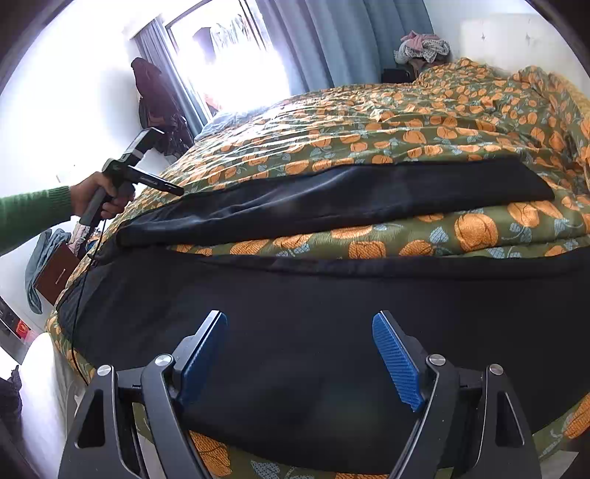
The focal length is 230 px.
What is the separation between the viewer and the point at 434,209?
0.200 meters

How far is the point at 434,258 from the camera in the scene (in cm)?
15.5

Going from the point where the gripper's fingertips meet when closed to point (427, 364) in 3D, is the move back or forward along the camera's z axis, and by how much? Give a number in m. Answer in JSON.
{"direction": "back", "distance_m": 0.063}

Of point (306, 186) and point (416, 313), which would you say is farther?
point (306, 186)

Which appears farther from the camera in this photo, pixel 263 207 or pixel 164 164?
pixel 164 164

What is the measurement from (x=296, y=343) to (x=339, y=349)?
0.095ft

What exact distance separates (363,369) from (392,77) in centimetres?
247.1

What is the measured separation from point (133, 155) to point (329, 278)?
1.284 ft

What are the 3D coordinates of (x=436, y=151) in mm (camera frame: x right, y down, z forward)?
(224, -165, 291)

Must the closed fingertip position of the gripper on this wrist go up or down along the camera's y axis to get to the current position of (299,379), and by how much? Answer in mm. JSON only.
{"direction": "down", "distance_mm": 40}

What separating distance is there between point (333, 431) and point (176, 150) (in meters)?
2.782

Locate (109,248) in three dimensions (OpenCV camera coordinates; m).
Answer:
(-0.396, -0.011, 0.350)

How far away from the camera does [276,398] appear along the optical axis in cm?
11.6

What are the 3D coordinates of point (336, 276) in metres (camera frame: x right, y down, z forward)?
(0.030, 0.018, 0.179)

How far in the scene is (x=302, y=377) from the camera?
12.2cm

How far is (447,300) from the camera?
12.6 cm

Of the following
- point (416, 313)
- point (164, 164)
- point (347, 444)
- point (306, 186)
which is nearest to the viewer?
point (347, 444)

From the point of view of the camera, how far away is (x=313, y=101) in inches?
39.89

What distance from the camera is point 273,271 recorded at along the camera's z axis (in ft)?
0.654

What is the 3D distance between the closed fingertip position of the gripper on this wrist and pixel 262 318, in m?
0.046

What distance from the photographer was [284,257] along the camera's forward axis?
0.212 metres

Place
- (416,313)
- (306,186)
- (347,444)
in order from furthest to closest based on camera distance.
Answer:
(306,186)
(416,313)
(347,444)

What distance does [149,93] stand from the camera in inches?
61.94

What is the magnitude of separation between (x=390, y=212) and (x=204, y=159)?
0.689 metres

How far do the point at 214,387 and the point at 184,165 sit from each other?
0.848 m

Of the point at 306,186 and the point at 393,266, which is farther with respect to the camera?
the point at 306,186

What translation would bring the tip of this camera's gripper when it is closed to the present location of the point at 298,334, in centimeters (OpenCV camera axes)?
(-0.1, 1.8, 1.6)
